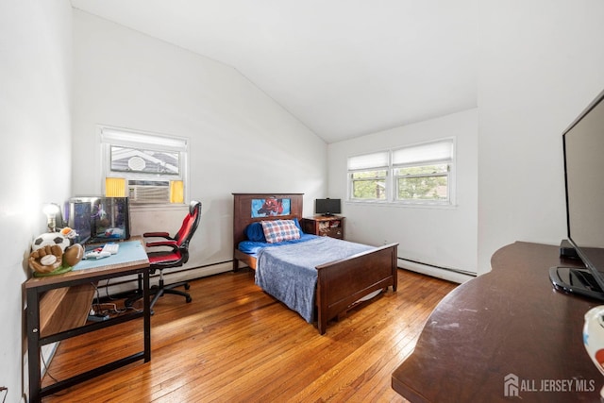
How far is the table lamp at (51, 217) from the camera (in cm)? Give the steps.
Edges: (49, 203), (55, 231)
Physical size ≈ 22.0 cm
Size in the image = √((55 - 49)² + (231 - 203)²) = 29 px
Focal length ≈ 230 px
Distance from the camera = focal length × physical size / size in the image = 230 × 22.0 / 29 = 174.5 cm
